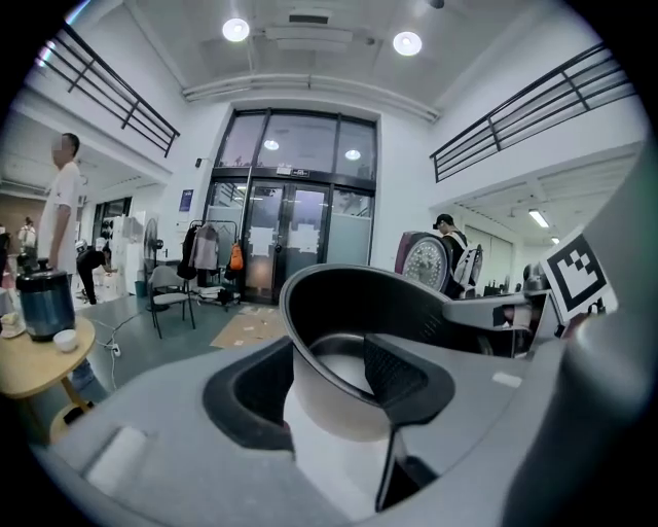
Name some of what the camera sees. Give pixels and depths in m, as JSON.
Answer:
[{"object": "pot", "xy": [380, 299], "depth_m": 0.199}]

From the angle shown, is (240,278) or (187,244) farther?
(240,278)

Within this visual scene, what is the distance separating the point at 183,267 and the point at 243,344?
6.088 ft

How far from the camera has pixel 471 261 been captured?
3.612 ft

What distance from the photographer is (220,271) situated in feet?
9.056

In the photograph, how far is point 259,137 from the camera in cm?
267.5

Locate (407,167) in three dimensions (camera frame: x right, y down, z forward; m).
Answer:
(1.694, -1.990, 2.774)

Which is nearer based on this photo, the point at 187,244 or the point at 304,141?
the point at 187,244

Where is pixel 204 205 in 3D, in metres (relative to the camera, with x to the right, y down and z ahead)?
(-2.522, -1.145, 2.580)

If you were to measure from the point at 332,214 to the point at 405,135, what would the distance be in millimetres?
2591

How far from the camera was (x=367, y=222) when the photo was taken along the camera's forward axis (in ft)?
10.034

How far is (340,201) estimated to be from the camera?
9.747 ft

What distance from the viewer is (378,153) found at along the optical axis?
9.400 ft

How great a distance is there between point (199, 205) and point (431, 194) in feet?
15.684

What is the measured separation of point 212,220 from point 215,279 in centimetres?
120.8

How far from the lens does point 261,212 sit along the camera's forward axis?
2802mm

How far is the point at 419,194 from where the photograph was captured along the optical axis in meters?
2.828

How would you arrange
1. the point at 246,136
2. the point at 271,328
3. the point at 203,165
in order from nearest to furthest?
1. the point at 271,328
2. the point at 203,165
3. the point at 246,136
